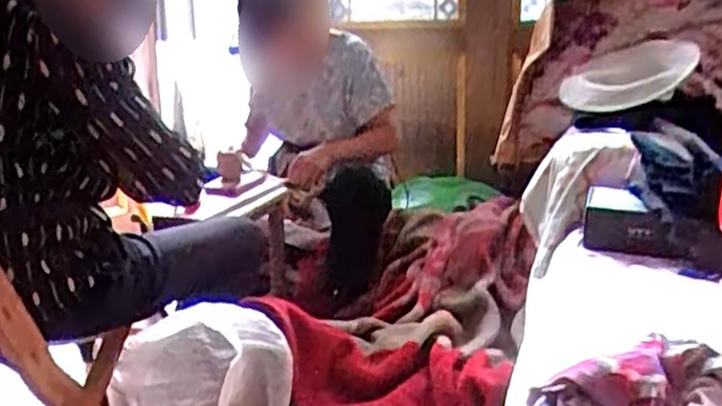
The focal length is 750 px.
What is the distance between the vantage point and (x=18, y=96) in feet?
2.97

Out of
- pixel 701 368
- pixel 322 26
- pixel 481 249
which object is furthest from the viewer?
pixel 481 249

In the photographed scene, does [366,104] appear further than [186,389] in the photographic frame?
Yes

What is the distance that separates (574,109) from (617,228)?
0.28 meters

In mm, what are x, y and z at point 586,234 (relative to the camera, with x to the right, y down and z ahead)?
(378, 53, 1259)

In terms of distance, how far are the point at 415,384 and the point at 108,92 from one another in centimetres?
70.9

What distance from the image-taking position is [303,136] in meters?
1.80

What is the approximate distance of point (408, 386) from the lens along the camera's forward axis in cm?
130.4

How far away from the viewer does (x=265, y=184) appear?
1608 millimetres

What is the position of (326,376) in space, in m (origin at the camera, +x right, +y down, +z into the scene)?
(-0.056, 0.288, 1.248)

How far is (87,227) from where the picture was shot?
3.420 feet

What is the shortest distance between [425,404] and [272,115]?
930 mm

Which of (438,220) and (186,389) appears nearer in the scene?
(186,389)

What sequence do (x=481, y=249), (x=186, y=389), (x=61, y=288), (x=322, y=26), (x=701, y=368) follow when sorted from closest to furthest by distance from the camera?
1. (x=701, y=368)
2. (x=61, y=288)
3. (x=186, y=389)
4. (x=322, y=26)
5. (x=481, y=249)

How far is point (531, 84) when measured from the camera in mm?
1397

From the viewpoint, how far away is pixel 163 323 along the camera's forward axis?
1.09 metres

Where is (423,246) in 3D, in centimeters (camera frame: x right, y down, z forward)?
(14.1, 9.8, 170.0)

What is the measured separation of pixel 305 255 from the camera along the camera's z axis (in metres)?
1.71

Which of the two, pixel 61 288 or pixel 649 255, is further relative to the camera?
pixel 649 255

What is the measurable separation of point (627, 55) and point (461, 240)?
59.5 cm

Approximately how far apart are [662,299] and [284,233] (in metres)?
0.82

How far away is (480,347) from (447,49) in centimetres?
59.0

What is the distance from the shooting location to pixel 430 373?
125.7 cm
